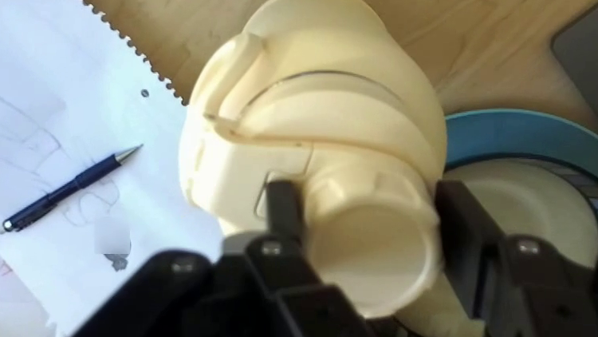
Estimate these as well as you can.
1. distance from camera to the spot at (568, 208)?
About 18.2 inches
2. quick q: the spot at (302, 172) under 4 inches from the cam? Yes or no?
No
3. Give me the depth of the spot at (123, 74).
About 16.3 inches
